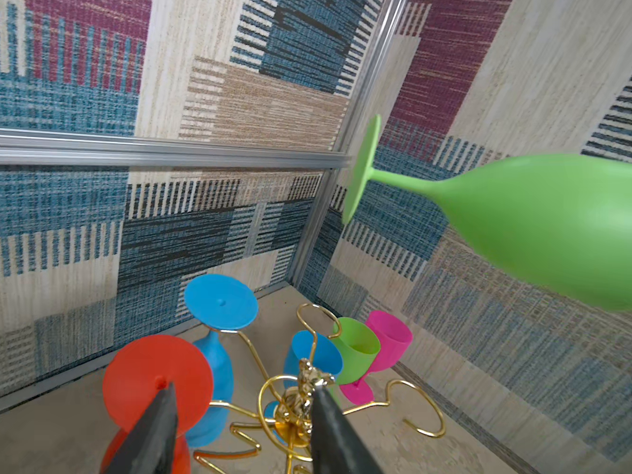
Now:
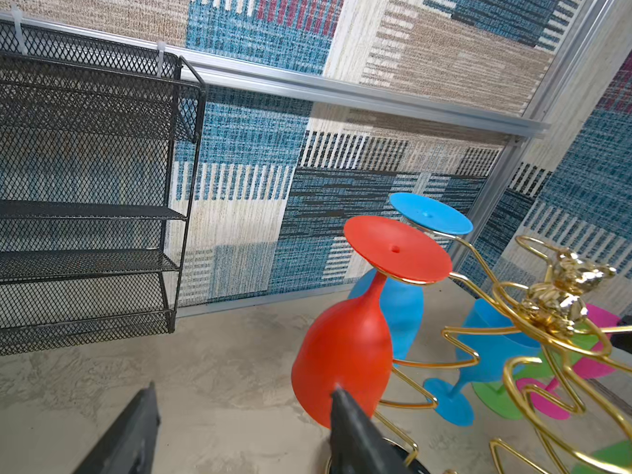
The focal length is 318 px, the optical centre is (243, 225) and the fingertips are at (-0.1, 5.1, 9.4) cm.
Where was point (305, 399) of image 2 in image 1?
out of view
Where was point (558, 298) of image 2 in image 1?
[300, 406]
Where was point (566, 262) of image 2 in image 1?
[306, 372]
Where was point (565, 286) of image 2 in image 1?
[304, 394]
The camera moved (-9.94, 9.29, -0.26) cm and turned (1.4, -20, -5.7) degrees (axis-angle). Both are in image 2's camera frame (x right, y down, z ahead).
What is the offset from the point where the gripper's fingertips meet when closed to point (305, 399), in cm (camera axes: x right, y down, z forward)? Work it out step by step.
Same point in image 1: out of view, so can't triangulate
Depth ≈ 29.1 cm
Right of the camera ≈ 5.7 cm
Down from the camera ≈ 14.9 cm
Offset = (right, down, depth) - fingertips = (5.7, 14.9, 29.1) - (-0.1, 5.1, 9.4) = (5.8, 9.8, 19.7) cm
Is that point where the fingertips would close? no
